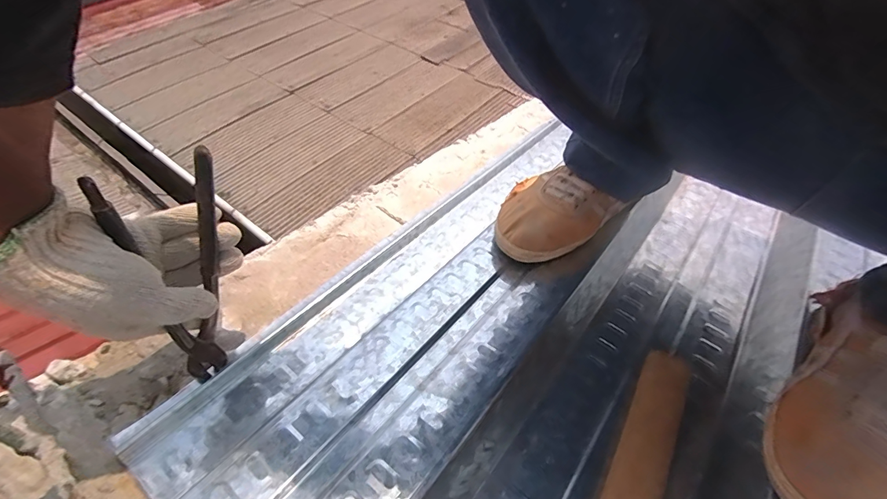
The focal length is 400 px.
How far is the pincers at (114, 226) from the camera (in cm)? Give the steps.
Opposite edges: (80, 177), (205, 381)
Physical size ≈ 19.4 cm
Size in pixels = √((205 - 80)² + (381 - 177)²) = 239 px
Depth = focal length × physical size / size in pixels = 400 × 19.4 / 239 = 32.5 cm
